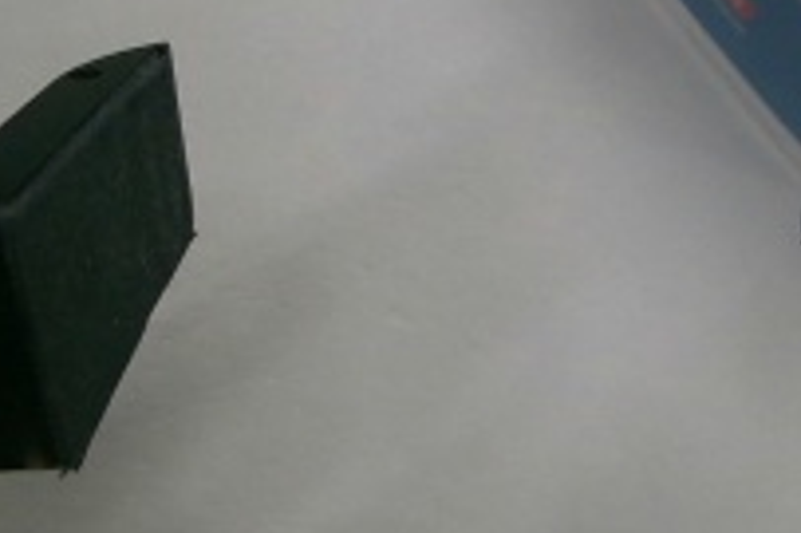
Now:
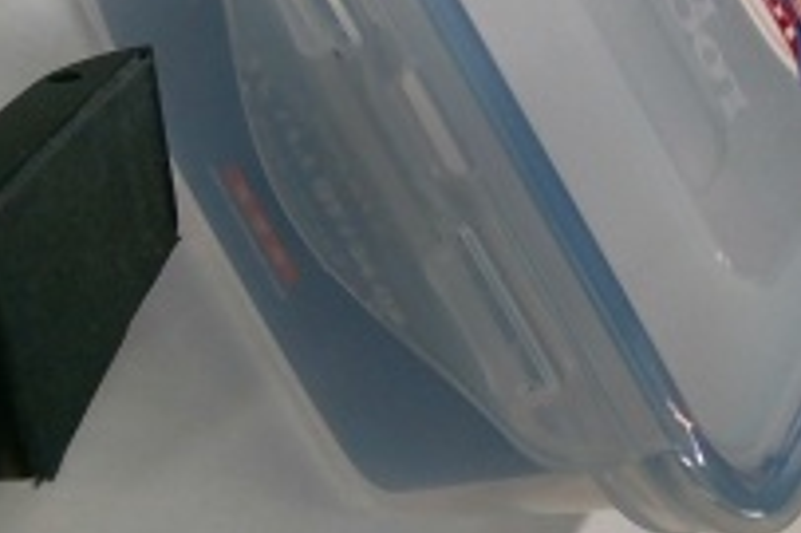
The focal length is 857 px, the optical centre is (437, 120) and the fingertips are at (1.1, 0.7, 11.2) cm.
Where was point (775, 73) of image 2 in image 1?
out of view
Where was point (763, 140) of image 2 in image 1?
out of view
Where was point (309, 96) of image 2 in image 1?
out of view
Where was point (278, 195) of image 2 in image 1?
out of view
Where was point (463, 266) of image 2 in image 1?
out of view
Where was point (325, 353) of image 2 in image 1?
[775, 63]
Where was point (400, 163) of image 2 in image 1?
out of view
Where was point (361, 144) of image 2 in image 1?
out of view
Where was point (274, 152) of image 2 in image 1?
out of view
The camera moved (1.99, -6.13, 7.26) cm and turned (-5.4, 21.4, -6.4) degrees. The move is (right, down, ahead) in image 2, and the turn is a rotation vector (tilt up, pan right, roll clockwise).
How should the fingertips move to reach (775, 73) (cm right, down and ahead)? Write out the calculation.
In image 1: out of view, so can't triangulate
Depth ≈ 14.1 cm
Right of the camera = (x − centre x) × depth / focal length = (775 − 437) × 14.1 / 857 = 5.6 cm
Down from the camera = (y − centre y) × depth / focal length = (73 − 120) × 14.1 / 857 = -0.8 cm
Offset = (right, down, depth) − fingertips = (5.6, -0.8, 14.1) − (1.1, 0.7, 11.2) = (4.5, -1.5, 2.9) cm
If I closed now, would that point be between the fingertips? no
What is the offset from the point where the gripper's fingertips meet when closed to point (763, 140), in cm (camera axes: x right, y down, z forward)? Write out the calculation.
In image 1: out of view, so can't triangulate
Depth ≈ 12.9 cm
Right of the camera = (x − centre x) × depth / focal length = (763 − 437) × 12.9 / 857 = 4.9 cm
Down from the camera = (y − centre y) × depth / focal length = (140 − 120) × 12.9 / 857 = 0.3 cm
Offset = (right, down, depth) − fingertips = (4.9, 0.3, 12.9) − (1.1, 0.7, 11.2) = (3.8, -0.4, 1.7) cm
If I closed now, would that point be between the fingertips? no
